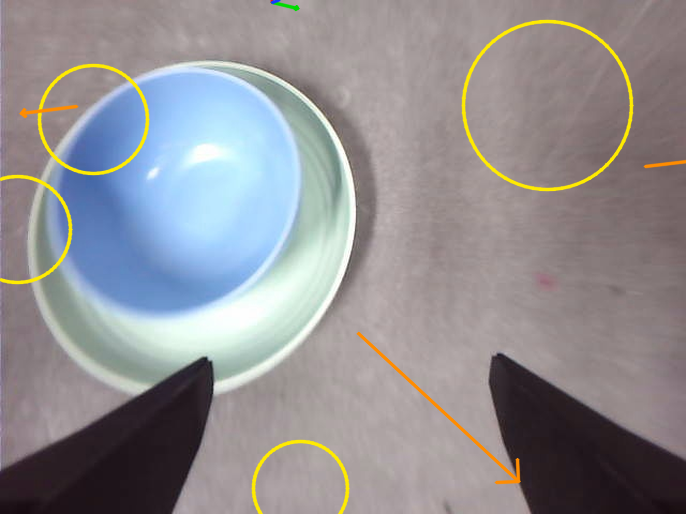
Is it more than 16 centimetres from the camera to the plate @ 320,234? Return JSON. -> {"result": true}
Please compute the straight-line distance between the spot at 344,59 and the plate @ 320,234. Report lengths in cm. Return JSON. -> {"result_cm": 12.1}
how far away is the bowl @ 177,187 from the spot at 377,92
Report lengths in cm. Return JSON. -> {"result_cm": 14.3}
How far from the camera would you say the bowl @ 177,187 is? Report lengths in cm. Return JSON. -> {"result_cm": 31.2}
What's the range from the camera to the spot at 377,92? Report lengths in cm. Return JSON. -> {"result_cm": 31.1}
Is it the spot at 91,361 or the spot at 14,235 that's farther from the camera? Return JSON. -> {"result": "spot at 14,235"}
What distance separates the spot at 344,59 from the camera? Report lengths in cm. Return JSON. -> {"result_cm": 31.9}
